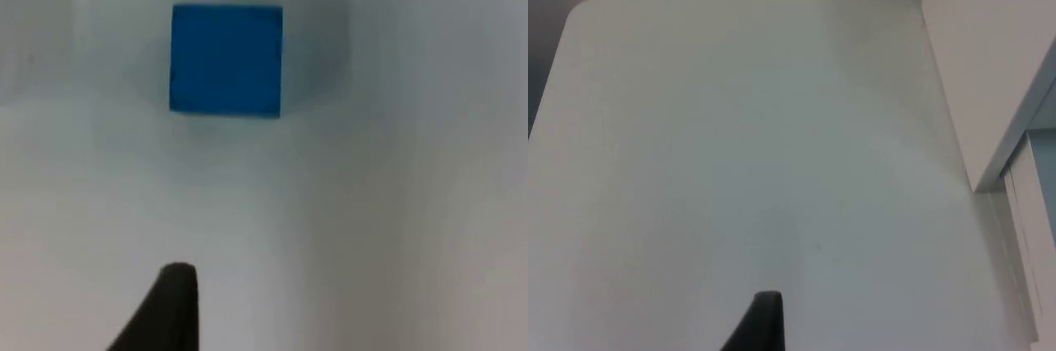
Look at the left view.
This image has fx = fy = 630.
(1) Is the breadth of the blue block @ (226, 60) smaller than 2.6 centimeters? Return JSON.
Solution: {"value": false}
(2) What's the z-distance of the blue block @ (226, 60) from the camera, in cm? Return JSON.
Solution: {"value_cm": 27.8}
